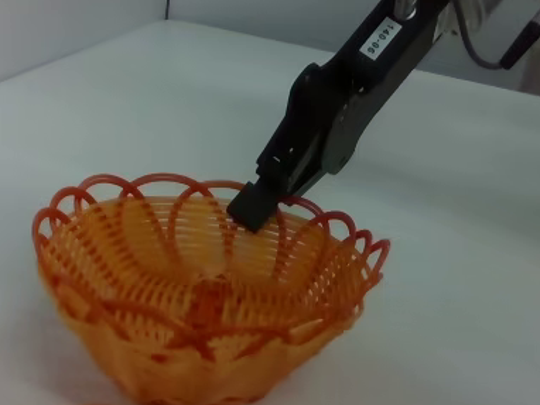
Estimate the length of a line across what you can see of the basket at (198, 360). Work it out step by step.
True span ≈ 12.2 cm
Opposite edges: (35, 255), (341, 333)
Span in pixels = √((341 − 35)² + (333 − 255)²) = 316 px
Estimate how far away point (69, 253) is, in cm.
35.8
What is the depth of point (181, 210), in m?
0.411
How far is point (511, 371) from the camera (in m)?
0.386
